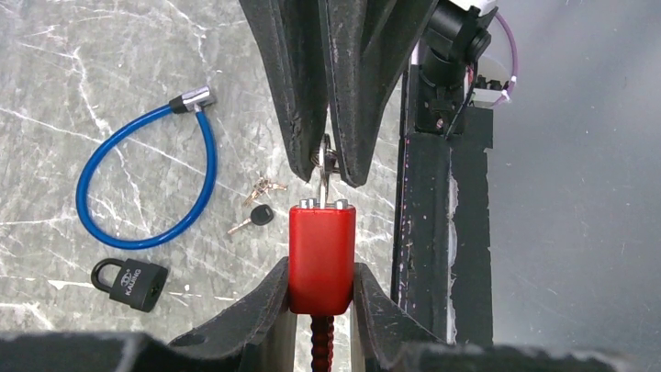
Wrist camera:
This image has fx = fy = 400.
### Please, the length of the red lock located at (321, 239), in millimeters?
Around 30 millimeters.

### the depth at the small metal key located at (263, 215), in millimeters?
Around 525 millimeters.

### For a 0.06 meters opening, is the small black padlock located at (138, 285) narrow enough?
Yes.

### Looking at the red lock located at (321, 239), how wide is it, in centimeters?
Around 1.8 centimeters.

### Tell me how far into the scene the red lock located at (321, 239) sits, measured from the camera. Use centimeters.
Around 11.0 centimeters.

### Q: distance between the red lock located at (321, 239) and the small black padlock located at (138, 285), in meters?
Around 0.436 meters.

